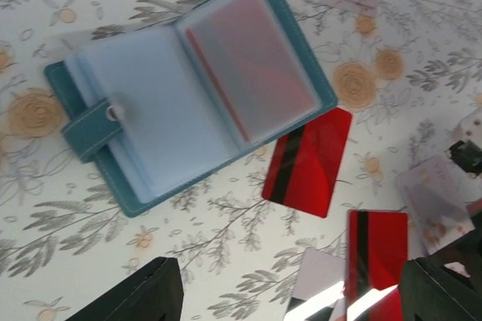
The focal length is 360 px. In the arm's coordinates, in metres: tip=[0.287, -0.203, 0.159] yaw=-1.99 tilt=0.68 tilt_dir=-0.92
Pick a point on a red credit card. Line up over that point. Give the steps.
Red credit card: pixel (303, 172)
Where the gripper would land: (210, 232)
Error right in the picture: about 0.067 m
Error up in the picture: about 0.040 m
Picture right, in the arm's axes = (cos(yaw), sin(yaw)) = (cos(-1.99), sin(-1.99)) = (-0.407, -0.913)
Picture up, in the arm's axes = (-sin(yaw), cos(yaw)) = (0.913, -0.407)
Move = error right * picture right + error up * picture up = 0.067 * (-0.407, -0.913) + 0.040 * (0.913, -0.407) = (0.009, -0.077) m
Goal = tip + move = (0.287, -0.203) + (0.009, -0.077) = (0.296, -0.280) m
Distance to move = sqrt(0.009^2 + (-0.077)^2) = 0.078 m
Lined up before moving (within 0.02 m)? 0.078 >= 0.02, so no
